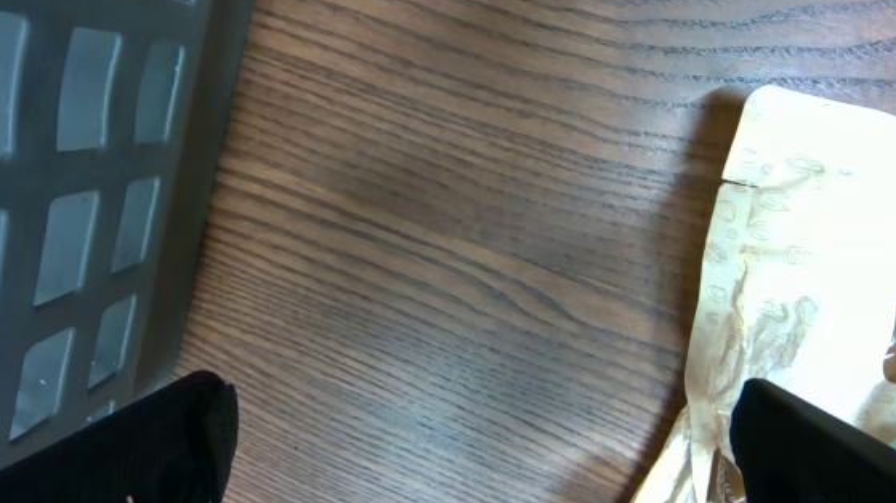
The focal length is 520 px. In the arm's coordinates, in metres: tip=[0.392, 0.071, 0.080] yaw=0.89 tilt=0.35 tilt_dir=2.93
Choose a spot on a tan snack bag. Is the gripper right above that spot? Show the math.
Tan snack bag: at (843, 306)
Spot straight below the gripper: (515, 282)
Gap right in the picture ~ 0.081 m
Gap up in the picture ~ 0.011 m, after correcting for the viewing angle (in raw pixels, the point is below the landing spot)
Picture right, in the arm's axes = (cos(yaw), sin(yaw)) = (cos(0.89), sin(0.89)) = (0.629, 0.777)
Picture up, in the arm's axes = (-sin(yaw), cos(yaw)) = (-0.777, 0.629)
Move = gap right * picture right + gap up * picture up = 0.081 * (0.629, 0.777) + 0.011 * (-0.777, 0.629) = (0.042, 0.070) m
Target = tip + move = (0.392, 0.071) + (0.042, 0.070) = (0.434, 0.141) m
Distance to move = sqrt(0.042**2 + 0.070**2) = 0.082 m
Lined up (within 0.02 m)? 0.082 >= 0.02, so no
